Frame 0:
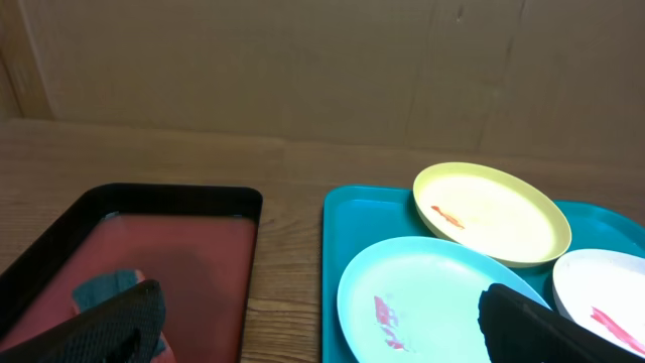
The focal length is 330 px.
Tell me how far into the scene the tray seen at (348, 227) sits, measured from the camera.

0.391 m

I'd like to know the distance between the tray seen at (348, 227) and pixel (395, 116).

0.288 m

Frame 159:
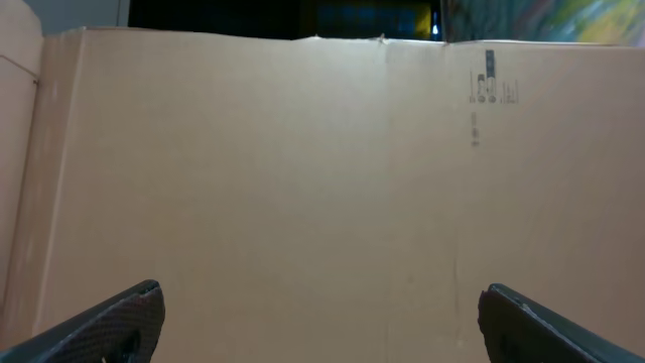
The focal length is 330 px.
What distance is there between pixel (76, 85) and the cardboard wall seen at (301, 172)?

0.492 m

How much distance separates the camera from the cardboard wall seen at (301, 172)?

0.659 m

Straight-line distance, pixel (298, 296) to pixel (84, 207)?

0.450 m

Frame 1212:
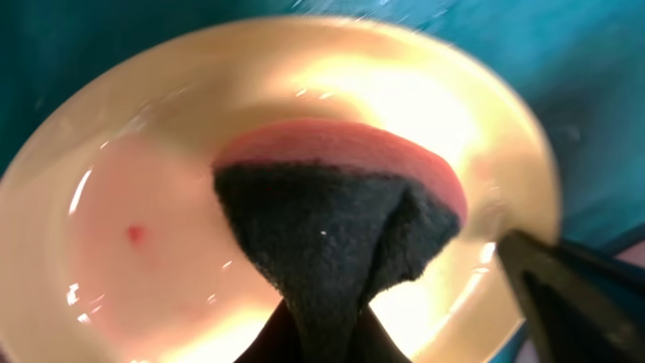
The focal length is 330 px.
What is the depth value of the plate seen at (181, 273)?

0.121 m

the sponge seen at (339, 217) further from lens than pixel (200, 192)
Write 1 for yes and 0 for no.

0

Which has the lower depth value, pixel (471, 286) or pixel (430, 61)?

pixel (430, 61)

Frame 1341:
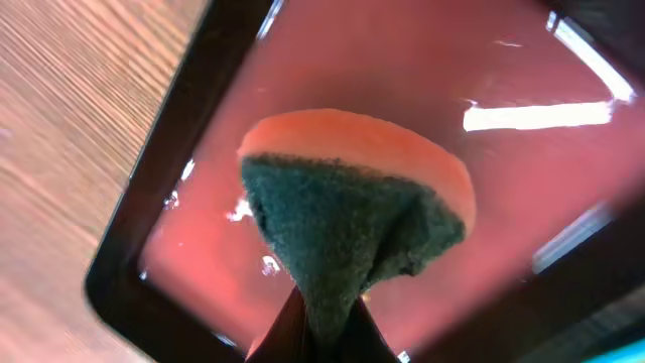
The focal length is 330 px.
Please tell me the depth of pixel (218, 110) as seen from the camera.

0.175 m

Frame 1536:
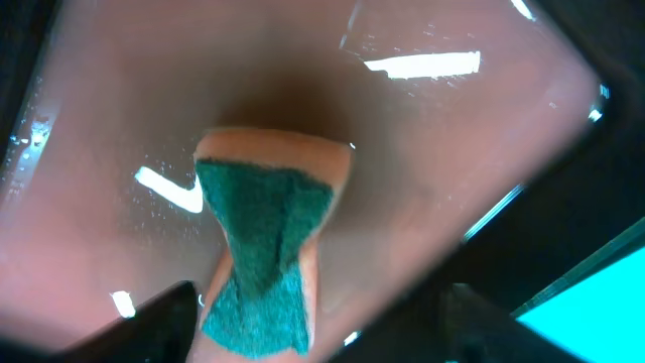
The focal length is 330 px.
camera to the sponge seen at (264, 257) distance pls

0.104 m

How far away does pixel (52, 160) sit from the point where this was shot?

0.124 m

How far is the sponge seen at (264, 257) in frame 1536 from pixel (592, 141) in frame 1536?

0.127 m

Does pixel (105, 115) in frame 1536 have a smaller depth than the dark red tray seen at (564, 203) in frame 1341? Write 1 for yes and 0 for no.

1

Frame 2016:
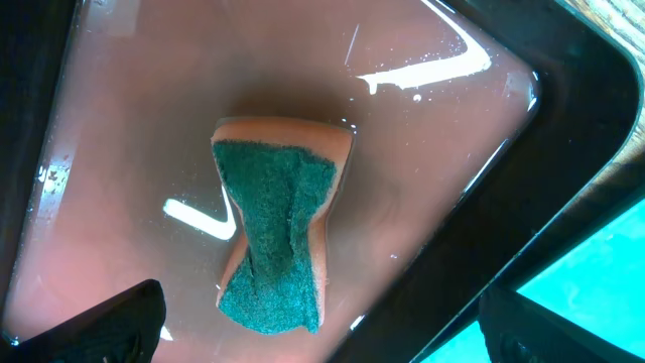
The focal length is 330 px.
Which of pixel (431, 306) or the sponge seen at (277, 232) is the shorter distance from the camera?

the sponge seen at (277, 232)

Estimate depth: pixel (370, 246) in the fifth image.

0.147 m

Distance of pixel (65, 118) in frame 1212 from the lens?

0.093 m

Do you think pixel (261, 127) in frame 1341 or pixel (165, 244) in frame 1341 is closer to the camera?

pixel (261, 127) in frame 1341

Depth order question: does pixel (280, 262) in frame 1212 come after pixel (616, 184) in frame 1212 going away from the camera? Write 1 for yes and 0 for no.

0

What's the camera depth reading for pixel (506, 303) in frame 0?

0.083 m

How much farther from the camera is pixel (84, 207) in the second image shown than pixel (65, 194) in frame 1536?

0.497 m

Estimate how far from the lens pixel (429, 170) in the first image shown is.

0.451 m

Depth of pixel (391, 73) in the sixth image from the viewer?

0.132 m

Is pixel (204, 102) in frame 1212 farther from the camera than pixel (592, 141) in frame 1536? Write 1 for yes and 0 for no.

0

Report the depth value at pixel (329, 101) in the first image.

0.584 m

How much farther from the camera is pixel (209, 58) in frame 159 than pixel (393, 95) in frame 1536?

0.562 m

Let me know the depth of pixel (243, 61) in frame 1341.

0.162 m

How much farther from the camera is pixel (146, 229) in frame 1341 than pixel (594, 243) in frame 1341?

0.068 m

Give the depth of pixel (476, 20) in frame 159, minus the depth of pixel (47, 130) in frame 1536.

2.101 m

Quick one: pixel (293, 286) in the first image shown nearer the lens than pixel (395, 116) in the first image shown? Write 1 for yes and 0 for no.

1

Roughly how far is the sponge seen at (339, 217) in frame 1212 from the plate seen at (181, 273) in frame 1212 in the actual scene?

0.072 m

